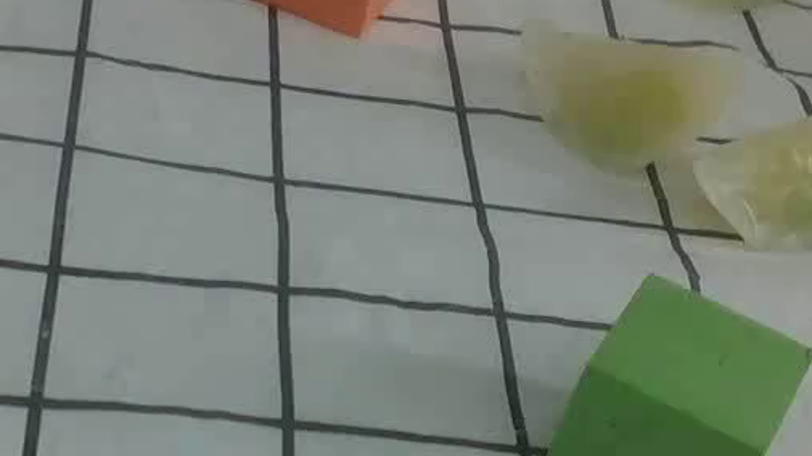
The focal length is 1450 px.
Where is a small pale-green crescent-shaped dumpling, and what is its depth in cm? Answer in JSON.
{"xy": [632, 100], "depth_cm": 36.3}
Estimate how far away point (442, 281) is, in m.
0.323
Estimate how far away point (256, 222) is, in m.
0.326
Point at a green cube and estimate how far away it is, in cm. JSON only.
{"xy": [682, 397], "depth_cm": 25.8}
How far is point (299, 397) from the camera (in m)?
0.289
